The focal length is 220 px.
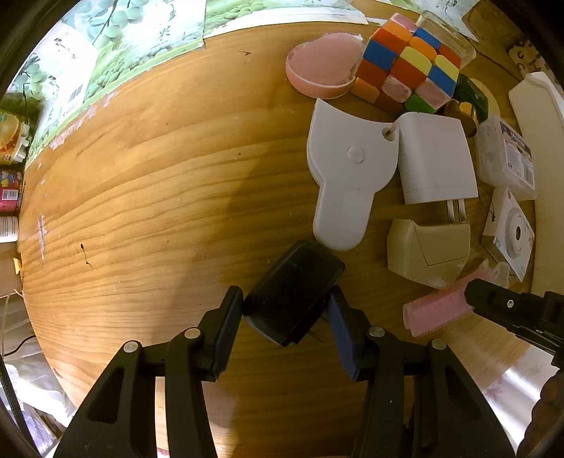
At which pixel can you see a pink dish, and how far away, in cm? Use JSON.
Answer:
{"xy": [324, 67], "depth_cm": 10.8}

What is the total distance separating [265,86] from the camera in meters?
0.125

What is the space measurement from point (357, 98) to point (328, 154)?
0.063 meters

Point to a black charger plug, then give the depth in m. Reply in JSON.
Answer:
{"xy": [294, 296], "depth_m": 0.108}

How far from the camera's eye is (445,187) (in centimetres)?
9.8

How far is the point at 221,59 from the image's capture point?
123 millimetres

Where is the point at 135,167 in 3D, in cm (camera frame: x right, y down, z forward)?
(-11.0, -5.2, 13.0)

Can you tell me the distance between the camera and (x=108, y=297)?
0.450 ft

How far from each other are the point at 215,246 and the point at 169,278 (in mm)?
43

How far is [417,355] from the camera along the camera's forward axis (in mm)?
63

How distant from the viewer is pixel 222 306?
0.097 meters

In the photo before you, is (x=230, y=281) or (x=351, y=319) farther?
(x=230, y=281)

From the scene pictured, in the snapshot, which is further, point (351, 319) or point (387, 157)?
point (387, 157)

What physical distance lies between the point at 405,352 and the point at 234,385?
13.5 cm

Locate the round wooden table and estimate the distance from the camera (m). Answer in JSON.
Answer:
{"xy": [159, 197], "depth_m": 0.131}

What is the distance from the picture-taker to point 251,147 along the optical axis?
0.420ft

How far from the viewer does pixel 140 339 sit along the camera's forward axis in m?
0.139

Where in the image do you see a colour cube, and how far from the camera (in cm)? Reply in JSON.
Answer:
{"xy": [405, 70], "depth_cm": 7.7}

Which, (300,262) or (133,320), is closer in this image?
(300,262)

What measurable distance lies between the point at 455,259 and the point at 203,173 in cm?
17.4

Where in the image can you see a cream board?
(539,141)

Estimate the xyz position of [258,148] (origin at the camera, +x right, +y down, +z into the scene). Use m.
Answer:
(-0.015, -0.055, 0.128)
